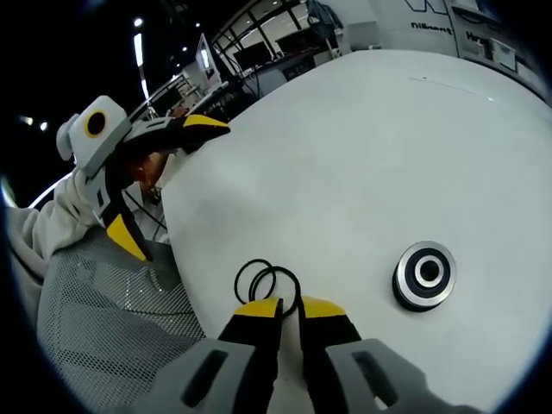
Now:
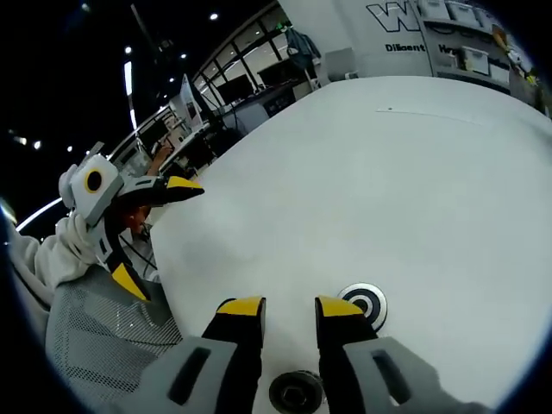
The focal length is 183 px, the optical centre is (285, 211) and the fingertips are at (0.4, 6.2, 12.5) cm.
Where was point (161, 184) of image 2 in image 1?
[177, 122]
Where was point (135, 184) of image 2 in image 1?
[146, 127]
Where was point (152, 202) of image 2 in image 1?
[164, 148]
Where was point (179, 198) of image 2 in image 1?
[198, 142]
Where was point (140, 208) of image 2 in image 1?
[149, 156]
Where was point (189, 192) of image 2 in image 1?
[211, 131]
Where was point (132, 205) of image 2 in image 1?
[141, 154]
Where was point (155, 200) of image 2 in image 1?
[169, 145]
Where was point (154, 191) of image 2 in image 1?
[168, 132]
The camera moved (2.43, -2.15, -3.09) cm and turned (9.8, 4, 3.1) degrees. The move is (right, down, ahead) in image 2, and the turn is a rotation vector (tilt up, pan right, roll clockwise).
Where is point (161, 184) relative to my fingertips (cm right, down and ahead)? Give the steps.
In image 1: (177, 122)
Lens distortion: too large to triangulate
Depth by eye ≈ 18.7 cm
Right of the camera ≈ -15.4 cm
Down from the camera ≈ -3.4 cm
Offset = (right, down, depth) - fingertips = (-15.4, -3.4, 18.7) - (0.4, 6.2, 12.5) = (-15.8, -9.6, 6.2) cm
Is that point where the fingertips would close? no
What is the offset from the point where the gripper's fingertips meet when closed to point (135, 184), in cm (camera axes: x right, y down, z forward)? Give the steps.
In image 1: (146, 127)
Lens distortion: too large to triangulate
Depth by eye ≈ 18.0 cm
Right of the camera ≈ -19.9 cm
Down from the camera ≈ -3.7 cm
Offset = (right, down, depth) - fingertips = (-19.9, -3.7, 18.0) - (0.4, 6.2, 12.5) = (-20.3, -9.9, 5.5) cm
Is that point where the fingertips would close? no
